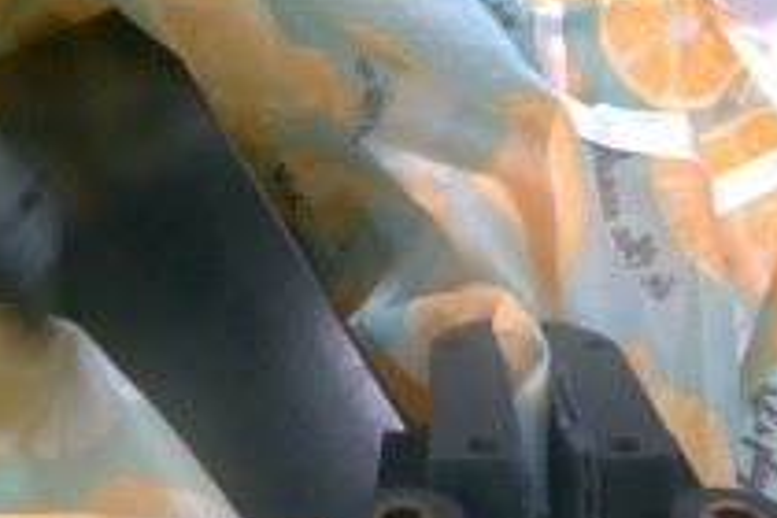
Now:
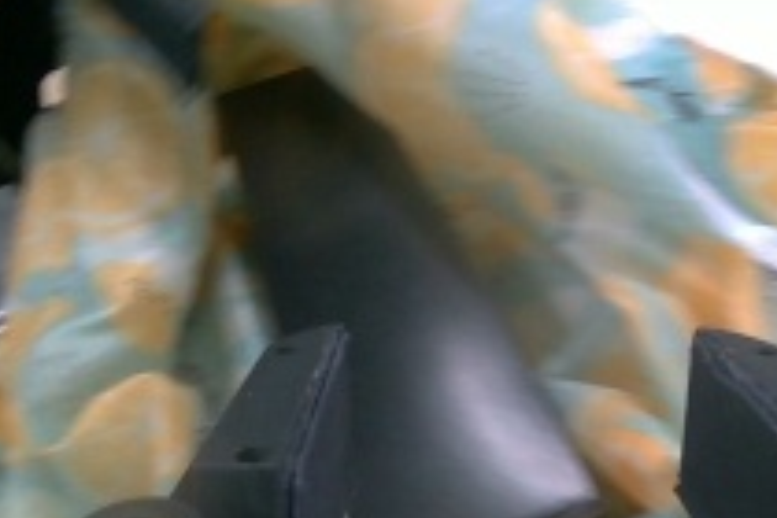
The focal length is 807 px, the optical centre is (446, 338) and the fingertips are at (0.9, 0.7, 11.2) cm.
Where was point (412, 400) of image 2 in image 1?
[239, 379]
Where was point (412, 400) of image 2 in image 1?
[239, 379]
